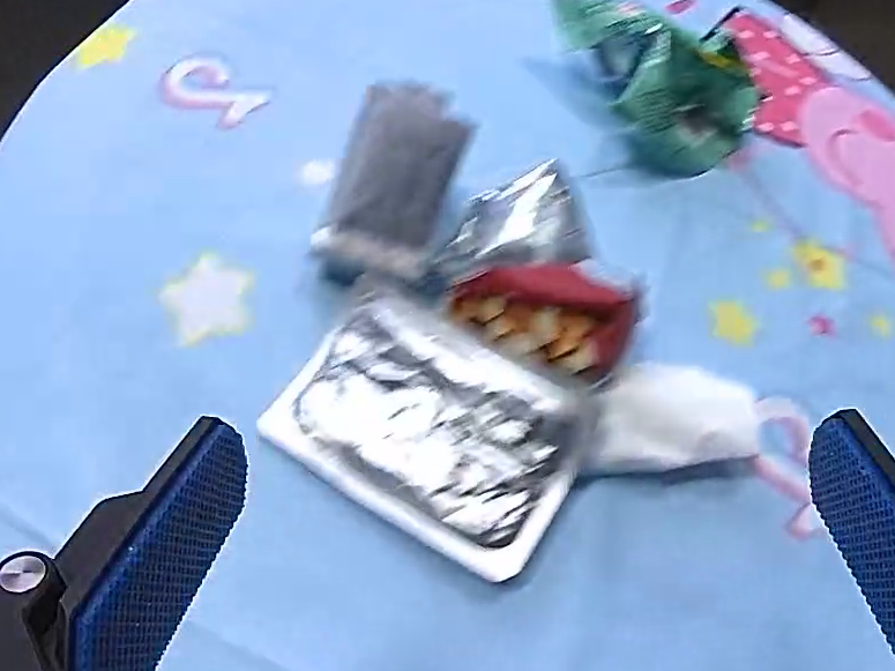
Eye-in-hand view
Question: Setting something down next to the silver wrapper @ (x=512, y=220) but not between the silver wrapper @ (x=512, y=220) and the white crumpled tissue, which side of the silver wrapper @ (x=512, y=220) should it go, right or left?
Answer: left

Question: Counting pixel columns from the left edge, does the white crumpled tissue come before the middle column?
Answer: no

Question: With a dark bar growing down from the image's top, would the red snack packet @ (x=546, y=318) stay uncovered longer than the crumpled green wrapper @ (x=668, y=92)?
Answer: yes

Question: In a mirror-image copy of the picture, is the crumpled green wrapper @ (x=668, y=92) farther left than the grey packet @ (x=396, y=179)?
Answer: yes

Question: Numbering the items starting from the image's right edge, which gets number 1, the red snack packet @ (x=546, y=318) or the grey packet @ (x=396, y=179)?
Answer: the red snack packet

